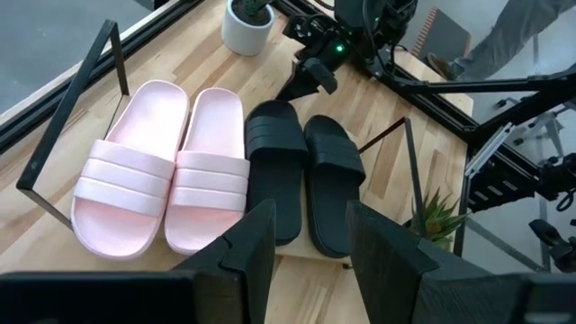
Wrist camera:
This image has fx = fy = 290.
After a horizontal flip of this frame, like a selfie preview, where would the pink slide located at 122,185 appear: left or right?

right

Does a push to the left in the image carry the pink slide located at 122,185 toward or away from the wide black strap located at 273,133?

away from

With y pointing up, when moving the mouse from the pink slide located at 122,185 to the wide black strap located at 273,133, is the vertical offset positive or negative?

positive

